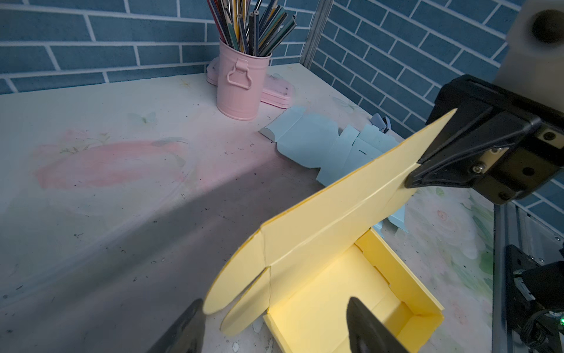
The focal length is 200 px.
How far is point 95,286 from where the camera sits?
194 mm

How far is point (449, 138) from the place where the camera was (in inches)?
6.33

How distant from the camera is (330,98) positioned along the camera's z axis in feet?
2.05

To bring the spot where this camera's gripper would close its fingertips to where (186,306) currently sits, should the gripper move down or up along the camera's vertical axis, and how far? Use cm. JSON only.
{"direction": "down", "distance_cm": 5.8}

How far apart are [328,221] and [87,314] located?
0.23m

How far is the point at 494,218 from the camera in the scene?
0.49m

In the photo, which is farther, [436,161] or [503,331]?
[503,331]

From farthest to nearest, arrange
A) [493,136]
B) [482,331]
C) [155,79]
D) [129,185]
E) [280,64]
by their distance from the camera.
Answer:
1. [280,64]
2. [155,79]
3. [482,331]
4. [129,185]
5. [493,136]

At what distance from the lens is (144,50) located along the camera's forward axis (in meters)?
0.40

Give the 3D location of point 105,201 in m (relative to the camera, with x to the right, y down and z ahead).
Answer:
(-0.209, 0.009, 0.245)

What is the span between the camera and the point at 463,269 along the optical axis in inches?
13.75

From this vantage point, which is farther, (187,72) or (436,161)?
(187,72)

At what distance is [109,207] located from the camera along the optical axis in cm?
24.1

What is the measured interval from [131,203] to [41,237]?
3.24 inches

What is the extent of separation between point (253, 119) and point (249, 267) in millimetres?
382

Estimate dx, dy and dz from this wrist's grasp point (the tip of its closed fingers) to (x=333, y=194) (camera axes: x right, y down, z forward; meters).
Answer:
(0.034, -0.050, 0.015)

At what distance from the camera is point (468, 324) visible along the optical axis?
0.29 meters

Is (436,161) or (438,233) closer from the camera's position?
(436,161)

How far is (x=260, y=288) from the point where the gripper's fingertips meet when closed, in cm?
4.3

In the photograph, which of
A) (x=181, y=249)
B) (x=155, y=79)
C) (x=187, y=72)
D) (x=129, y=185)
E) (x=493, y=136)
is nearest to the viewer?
(x=493, y=136)

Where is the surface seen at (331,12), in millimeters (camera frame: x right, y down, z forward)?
(193, -569, 670)

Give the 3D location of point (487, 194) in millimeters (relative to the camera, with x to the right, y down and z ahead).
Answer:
(197, 1, 182)

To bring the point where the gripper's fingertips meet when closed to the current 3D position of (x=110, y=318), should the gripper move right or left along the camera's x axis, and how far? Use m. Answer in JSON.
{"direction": "left", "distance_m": 0.152}

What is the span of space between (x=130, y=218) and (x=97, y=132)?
160 millimetres

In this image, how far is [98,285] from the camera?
7.68 inches

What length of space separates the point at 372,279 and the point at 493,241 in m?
0.37

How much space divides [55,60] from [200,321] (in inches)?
19.16
